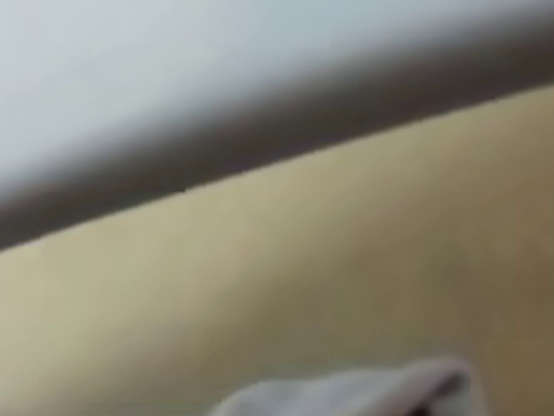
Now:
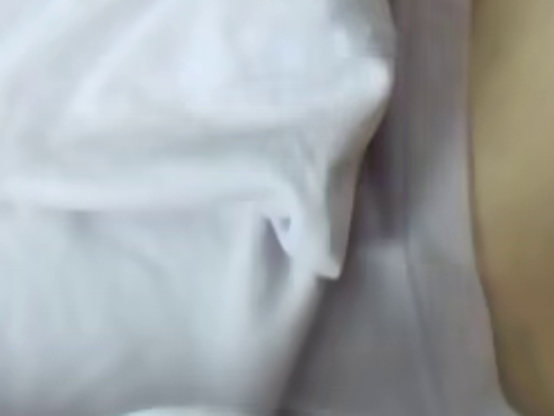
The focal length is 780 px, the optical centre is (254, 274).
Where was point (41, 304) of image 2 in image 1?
out of view
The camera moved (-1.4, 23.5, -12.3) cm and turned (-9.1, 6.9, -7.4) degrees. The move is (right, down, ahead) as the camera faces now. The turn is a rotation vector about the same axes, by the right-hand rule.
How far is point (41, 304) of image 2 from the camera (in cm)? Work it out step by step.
In image 1: out of view, so can't triangulate
Depth by eye ~ 25.7 cm
